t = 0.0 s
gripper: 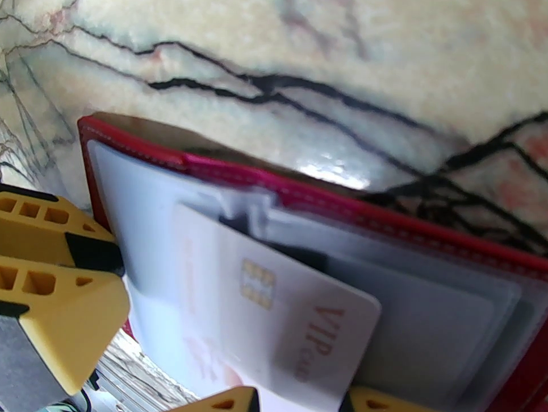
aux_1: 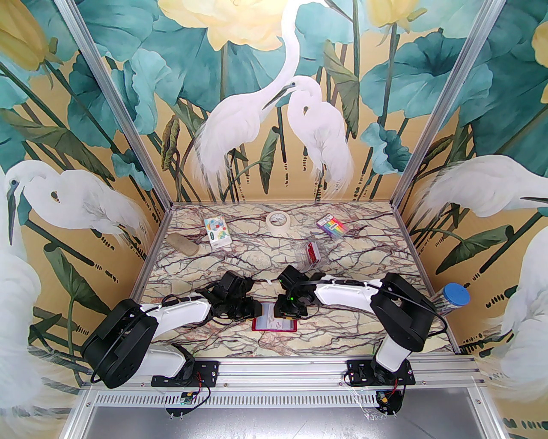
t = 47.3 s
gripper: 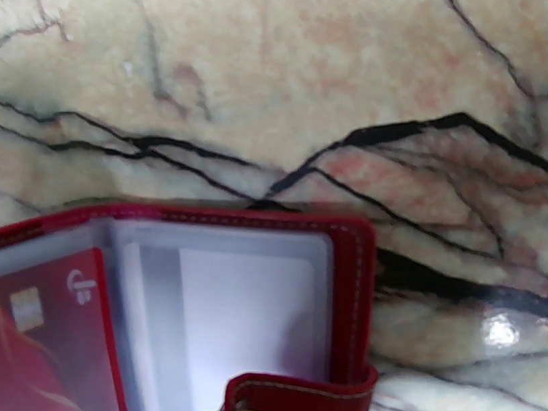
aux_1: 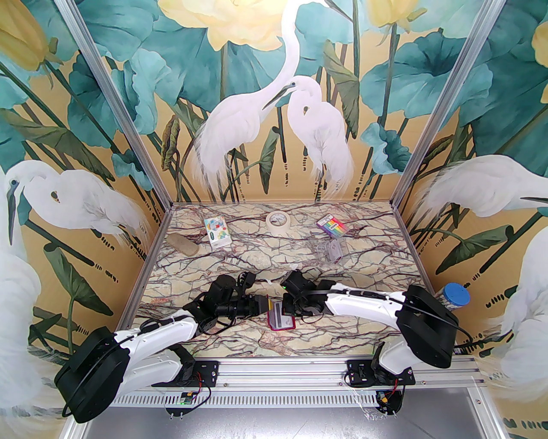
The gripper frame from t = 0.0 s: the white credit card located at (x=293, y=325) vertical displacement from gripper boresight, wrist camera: up: 1.6 centimeters
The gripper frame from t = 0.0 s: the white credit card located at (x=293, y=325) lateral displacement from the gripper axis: left: 0.5 centimeters
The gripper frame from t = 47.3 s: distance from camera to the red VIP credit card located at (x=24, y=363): 10.2 centimeters
